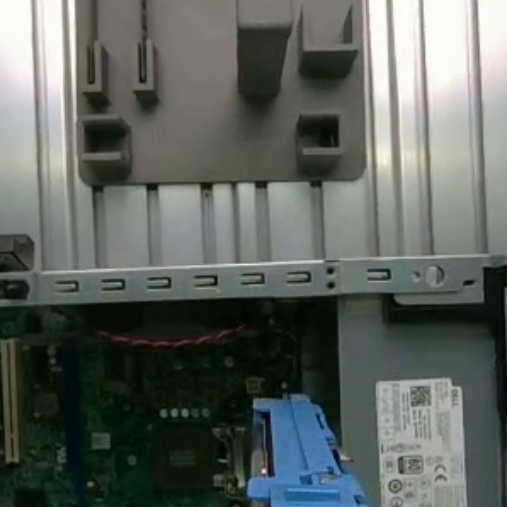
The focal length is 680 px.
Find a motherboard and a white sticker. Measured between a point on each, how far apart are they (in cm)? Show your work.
Motherboard: pixel (106, 417), depth ≈ 47.6 cm
White sticker: pixel (421, 414), depth ≈ 33.4 cm
Difference in the image plane ≈ 18.7 cm
Depth difference = 47.6 − 33.4 = 14.2 cm
Straight-line distance = √(difference in the image plane² + depth difference²) = √(18.7² + 14.2²) = 23.5 cm
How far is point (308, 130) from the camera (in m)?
0.467
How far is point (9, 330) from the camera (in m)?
0.476
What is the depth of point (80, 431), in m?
0.476
